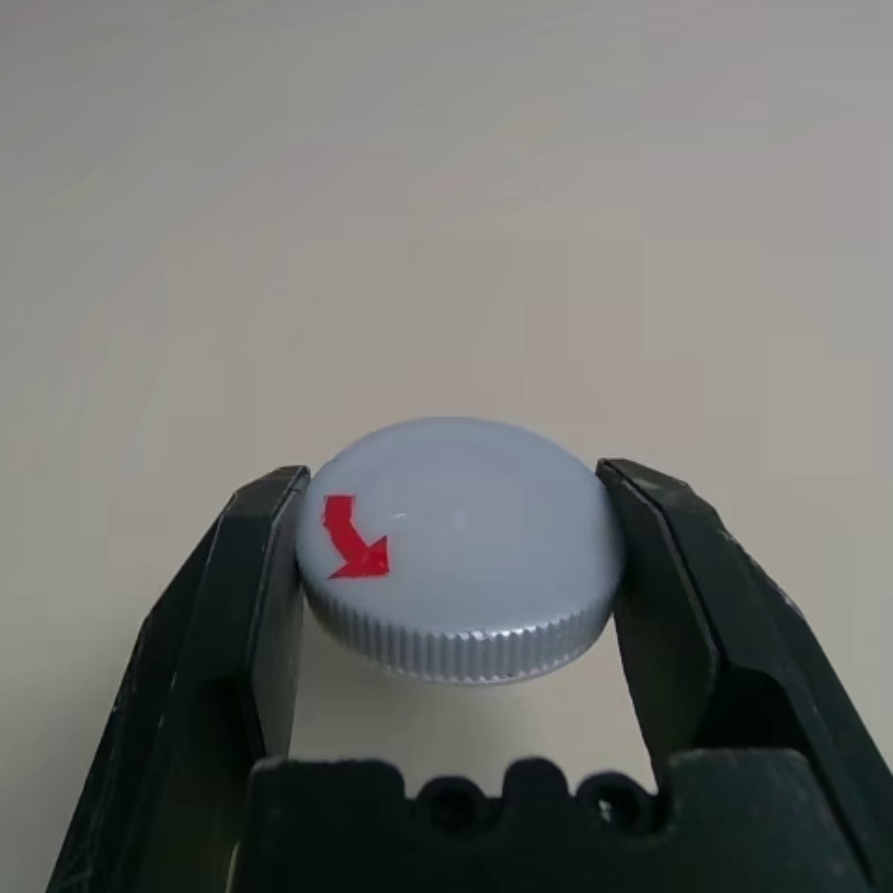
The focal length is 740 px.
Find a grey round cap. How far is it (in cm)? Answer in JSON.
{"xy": [458, 546], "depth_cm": 10.5}
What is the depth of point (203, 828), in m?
0.075
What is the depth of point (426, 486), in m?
0.114
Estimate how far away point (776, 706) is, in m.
0.075
